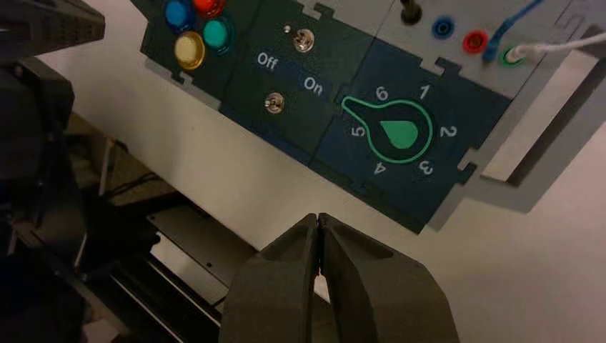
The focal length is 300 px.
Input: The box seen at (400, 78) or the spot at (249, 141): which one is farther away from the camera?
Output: the spot at (249, 141)
